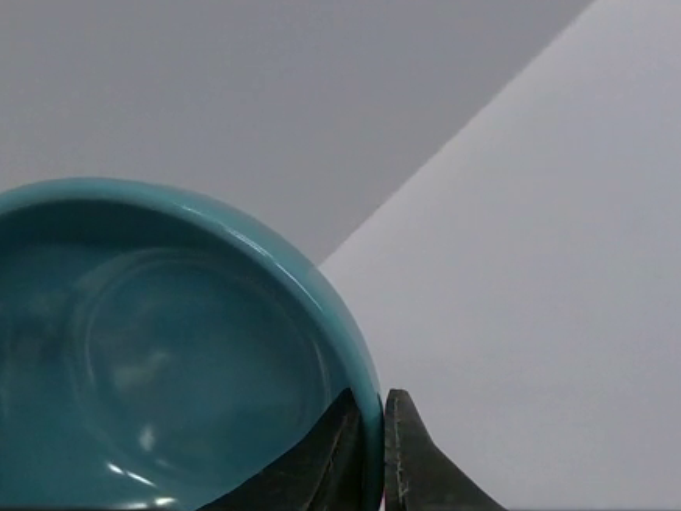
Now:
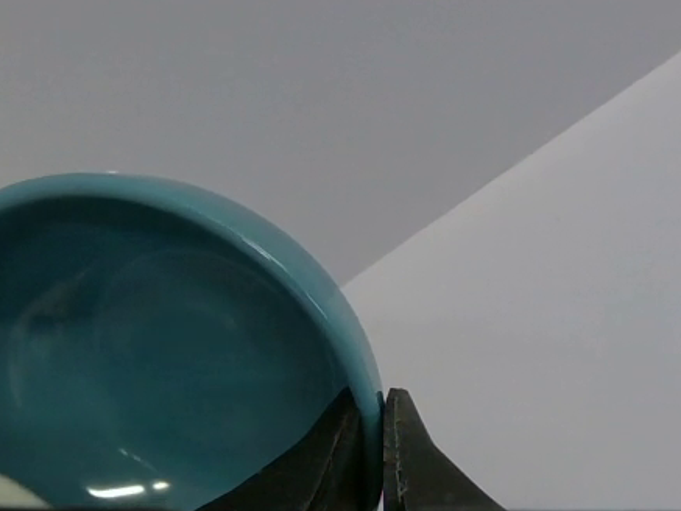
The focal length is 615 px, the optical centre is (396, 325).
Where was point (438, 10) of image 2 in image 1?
[266, 86]
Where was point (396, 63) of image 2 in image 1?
[243, 131]
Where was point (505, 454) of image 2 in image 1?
hidden
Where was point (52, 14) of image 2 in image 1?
out of view
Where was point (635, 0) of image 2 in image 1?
[441, 57]
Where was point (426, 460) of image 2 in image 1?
on the gripper
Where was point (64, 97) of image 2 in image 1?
out of view
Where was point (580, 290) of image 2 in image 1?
[448, 305]
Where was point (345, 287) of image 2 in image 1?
hidden
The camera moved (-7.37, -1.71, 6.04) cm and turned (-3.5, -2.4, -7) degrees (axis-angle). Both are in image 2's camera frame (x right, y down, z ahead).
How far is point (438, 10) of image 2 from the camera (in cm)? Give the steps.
Same point in image 1: (266, 86)
Lens distortion: small
Corrected for the turn = (266, 86) rotated by (3.5, 2.4, 7) degrees = (322, 31)
Shift in x = 322 - 438 = -116 px
Pixels from centre = 322 - 396 = -74 px
Depth = (focal length · move right - pixels from centre · move ahead) / shift = (615 · (-7.37) - (-74) · 6.04) / (-116) = (-4532.55 - (-446.96)) / (-116) = -4085.59 / (-116) = 35.2 cm
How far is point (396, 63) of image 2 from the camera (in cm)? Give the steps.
Same point in image 1: (243, 131)
Lens distortion: small
Corrected for the turn = (243, 131) rotated by (3.5, 2.4, 7) degrees = (294, 75)
Shift in x = 294 - 396 = -102 px
Pixels from centre = 294 - 396 = -102 px
Depth = (focal length · move right - pixels from centre · move ahead) / shift = (615 · (-7.37) - (-102) · 6.04) / (-102) = (-4532.55 - (-616.08)) / (-102) = -3916.47 / (-102) = 38.4 cm
